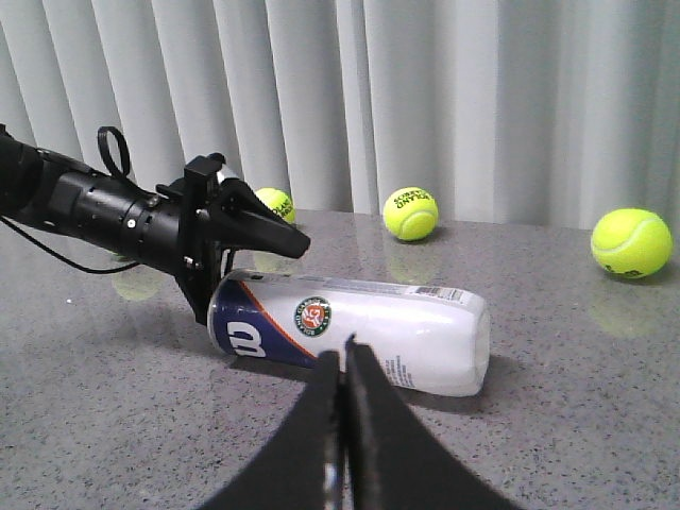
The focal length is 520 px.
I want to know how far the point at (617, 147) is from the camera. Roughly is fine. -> 60 cm
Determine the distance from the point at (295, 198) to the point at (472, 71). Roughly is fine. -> 34 cm
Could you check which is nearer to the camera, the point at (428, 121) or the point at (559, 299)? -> the point at (559, 299)
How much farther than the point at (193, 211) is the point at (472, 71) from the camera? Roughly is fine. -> 28 cm
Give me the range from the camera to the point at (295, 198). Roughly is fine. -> 85 cm
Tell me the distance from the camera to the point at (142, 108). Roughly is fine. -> 93 cm
